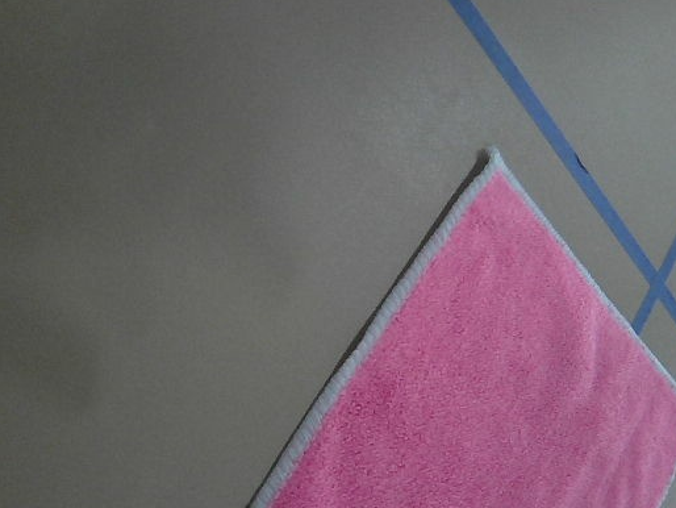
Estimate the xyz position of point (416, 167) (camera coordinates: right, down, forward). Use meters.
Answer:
(0.034, -0.037, 0.265)

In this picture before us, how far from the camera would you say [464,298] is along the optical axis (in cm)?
27.9

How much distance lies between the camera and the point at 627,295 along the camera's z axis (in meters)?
0.340

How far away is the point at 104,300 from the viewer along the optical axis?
205mm

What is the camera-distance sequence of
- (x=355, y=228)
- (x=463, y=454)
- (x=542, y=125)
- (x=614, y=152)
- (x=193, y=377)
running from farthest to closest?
(x=614, y=152) > (x=542, y=125) > (x=463, y=454) > (x=355, y=228) > (x=193, y=377)

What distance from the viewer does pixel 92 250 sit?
20.3 cm

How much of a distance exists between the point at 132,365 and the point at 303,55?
0.130 meters

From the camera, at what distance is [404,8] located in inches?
10.20

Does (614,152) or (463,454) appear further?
(614,152)

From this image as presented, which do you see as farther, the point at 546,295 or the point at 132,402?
the point at 546,295

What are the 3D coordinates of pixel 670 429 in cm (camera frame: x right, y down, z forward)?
(20.1, 10.6, 36.0)

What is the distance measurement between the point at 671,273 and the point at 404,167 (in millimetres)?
204

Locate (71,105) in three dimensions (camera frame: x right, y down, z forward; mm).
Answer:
(-84, -47, 197)

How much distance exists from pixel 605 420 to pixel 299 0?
0.262m

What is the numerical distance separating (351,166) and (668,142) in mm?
217

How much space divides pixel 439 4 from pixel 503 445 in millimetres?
206

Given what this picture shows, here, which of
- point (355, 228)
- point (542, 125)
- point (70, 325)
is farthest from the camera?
point (542, 125)

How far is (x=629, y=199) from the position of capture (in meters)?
0.338

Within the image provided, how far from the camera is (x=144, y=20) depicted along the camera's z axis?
0.207 m

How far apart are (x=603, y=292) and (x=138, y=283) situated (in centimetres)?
24.2

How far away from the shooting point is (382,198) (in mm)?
257

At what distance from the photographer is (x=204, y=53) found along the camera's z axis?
218 mm

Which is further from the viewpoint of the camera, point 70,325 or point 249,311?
point 249,311
